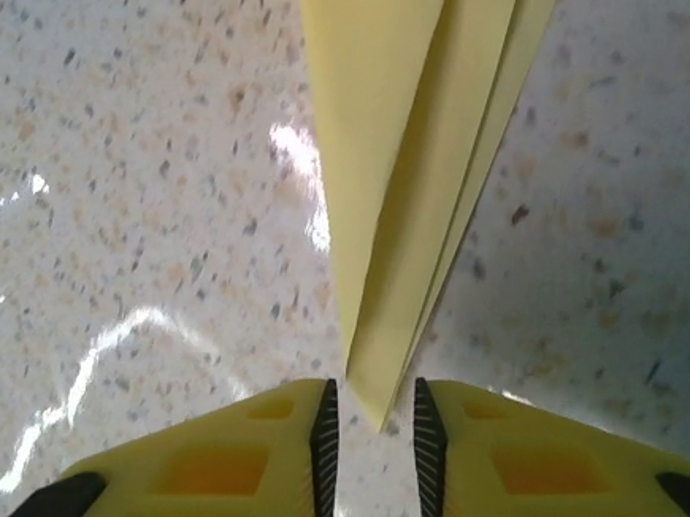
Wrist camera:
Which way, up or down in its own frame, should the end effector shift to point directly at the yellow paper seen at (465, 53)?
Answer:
up
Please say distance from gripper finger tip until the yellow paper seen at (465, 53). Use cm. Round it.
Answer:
6 centimetres
